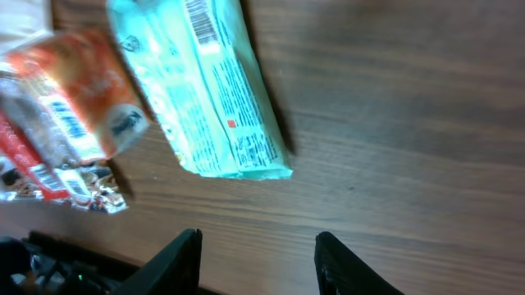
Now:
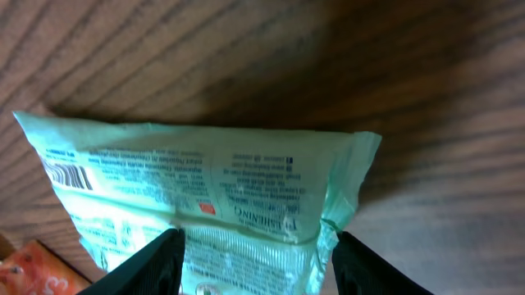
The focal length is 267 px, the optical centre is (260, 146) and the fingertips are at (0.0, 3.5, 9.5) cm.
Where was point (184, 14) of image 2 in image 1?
out of view
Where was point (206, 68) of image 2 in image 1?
out of view
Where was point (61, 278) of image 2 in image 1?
[117, 75]
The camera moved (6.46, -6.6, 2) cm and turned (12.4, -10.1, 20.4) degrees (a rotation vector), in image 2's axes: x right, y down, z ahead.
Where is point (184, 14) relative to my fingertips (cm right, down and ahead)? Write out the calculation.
Match in image 1: out of view, so can't triangulate
Depth ≈ 8.0 cm
Right of the camera = (x - centre x) * depth / focal length = (184 - 260) * 8.0 / 267 = -2.3 cm
Down from the camera = (y - centre y) * depth / focal length = (14 - 146) * 8.0 / 267 = -4.0 cm
Offset = (right, down, depth) - fingertips = (-2.3, -4.0, 8.0) - (0.0, 3.5, 9.5) = (-2.3, -7.5, -1.5) cm
Between the fingers? no
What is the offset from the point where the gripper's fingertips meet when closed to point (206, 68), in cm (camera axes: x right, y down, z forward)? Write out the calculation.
Match in image 1: out of view, so can't triangulate
Depth ≈ 8.6 cm
Right of the camera = (x - centre x) * depth / focal length = (206 - 260) * 8.6 / 267 = -1.7 cm
Down from the camera = (y - centre y) * depth / focal length = (68 - 146) * 8.6 / 267 = -2.5 cm
Offset = (right, down, depth) - fingertips = (-1.7, -2.5, 8.6) - (0.0, 3.5, 9.5) = (-1.7, -6.0, -0.9) cm
Between the fingers? no
